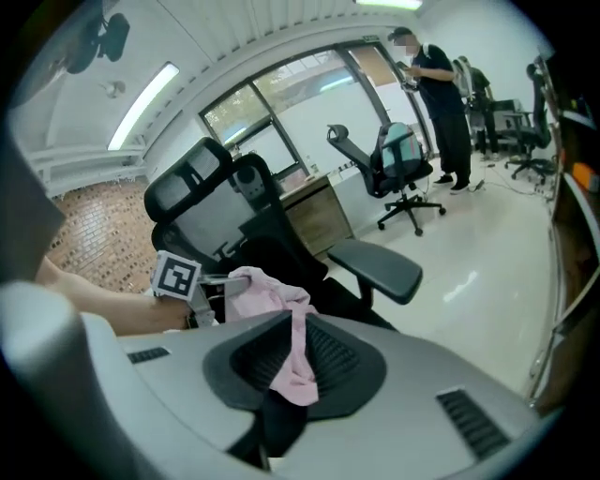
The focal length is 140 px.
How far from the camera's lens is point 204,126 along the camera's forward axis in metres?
1.628

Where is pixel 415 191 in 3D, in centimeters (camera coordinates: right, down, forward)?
(130.1, -53.3, 128.5)

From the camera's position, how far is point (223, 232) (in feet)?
1.507

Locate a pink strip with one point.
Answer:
(295,361)

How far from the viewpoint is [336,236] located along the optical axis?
1.117 meters

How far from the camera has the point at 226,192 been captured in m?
0.443

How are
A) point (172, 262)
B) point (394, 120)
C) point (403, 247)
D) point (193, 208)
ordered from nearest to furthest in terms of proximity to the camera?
point (172, 262) < point (193, 208) < point (403, 247) < point (394, 120)

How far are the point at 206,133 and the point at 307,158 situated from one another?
1.806 metres

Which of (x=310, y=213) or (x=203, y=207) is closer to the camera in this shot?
(x=203, y=207)

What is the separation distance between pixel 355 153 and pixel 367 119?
148.5cm

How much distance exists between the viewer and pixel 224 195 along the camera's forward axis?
1.456ft

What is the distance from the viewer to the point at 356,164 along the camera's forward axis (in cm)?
106.1

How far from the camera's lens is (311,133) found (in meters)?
1.863

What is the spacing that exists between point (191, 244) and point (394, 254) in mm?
605

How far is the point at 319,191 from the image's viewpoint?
38.43 inches

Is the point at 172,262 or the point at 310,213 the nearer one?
the point at 172,262

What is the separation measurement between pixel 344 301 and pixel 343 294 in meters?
0.028

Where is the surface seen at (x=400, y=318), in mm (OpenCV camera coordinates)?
(573, 447, 643)
